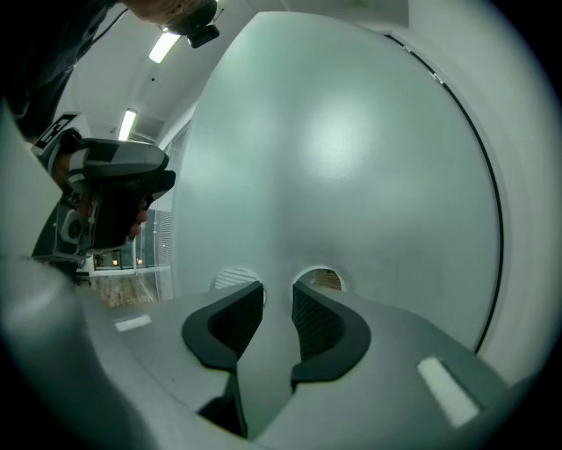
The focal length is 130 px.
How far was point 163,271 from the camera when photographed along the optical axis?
39.99 inches

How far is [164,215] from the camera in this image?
1.029 metres

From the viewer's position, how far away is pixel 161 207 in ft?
3.614

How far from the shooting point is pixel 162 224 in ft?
3.458

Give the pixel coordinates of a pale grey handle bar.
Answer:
[271,379]

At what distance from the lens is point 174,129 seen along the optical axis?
50.93 inches
